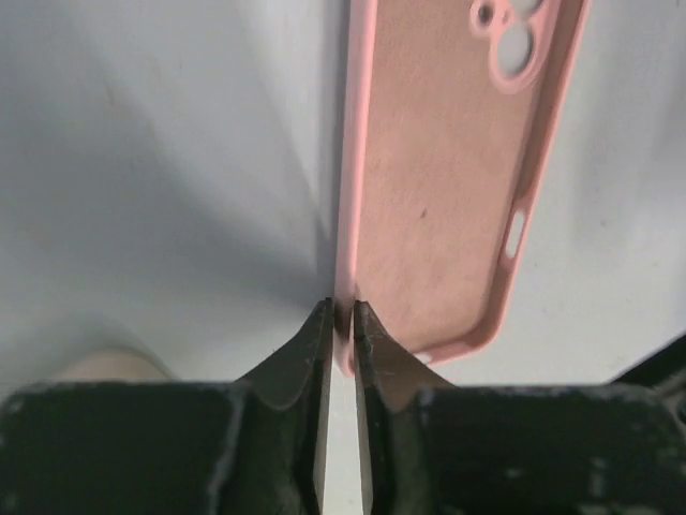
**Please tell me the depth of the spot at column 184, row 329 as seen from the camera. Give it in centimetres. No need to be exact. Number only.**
14

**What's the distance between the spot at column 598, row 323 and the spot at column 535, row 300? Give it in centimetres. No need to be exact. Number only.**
6

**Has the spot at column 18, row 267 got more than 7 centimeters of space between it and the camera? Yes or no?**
yes

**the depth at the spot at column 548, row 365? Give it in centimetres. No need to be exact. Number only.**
24

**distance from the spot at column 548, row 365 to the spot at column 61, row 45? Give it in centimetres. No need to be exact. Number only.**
25

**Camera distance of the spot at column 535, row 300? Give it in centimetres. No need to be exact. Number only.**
20

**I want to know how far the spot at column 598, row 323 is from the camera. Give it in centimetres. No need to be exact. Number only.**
24

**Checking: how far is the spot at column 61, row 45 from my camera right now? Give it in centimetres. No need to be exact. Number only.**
9

